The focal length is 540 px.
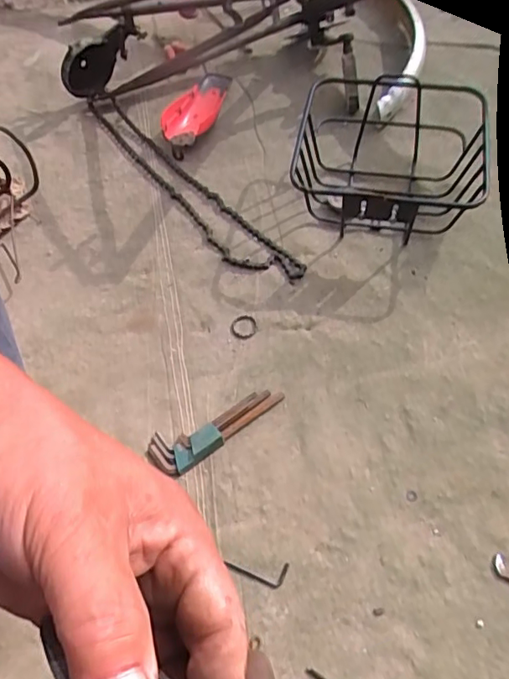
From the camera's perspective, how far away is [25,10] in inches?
43.91

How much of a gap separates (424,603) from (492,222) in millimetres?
528

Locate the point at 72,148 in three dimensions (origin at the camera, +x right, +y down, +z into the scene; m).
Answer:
(-0.316, -0.331, 0.940)

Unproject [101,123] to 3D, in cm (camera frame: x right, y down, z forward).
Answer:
(-26.7, -37.6, 94.8)

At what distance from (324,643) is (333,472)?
0.182 metres

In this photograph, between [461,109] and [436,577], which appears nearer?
[436,577]

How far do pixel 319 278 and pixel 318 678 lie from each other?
490mm

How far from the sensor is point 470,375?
0.700 metres

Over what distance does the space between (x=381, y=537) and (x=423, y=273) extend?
0.368 metres

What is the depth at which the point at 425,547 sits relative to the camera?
0.604 meters

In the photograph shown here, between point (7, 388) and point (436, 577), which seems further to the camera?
point (436, 577)

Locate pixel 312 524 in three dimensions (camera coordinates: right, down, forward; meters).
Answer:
(0.067, 0.215, 0.621)

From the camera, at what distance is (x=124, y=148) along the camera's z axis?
2.986 ft

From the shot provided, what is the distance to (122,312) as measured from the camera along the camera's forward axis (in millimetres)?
772

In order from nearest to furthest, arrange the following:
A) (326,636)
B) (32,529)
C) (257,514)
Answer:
(32,529) → (326,636) → (257,514)

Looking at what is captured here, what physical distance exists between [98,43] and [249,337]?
1.891 ft

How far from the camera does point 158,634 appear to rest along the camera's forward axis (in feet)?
0.709

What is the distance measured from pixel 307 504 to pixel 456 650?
21.0cm

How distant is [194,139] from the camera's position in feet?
2.914

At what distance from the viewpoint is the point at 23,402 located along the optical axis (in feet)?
0.658

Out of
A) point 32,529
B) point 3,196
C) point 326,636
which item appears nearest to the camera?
point 32,529

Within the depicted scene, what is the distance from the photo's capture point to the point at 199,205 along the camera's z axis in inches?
33.24

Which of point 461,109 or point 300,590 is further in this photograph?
point 461,109
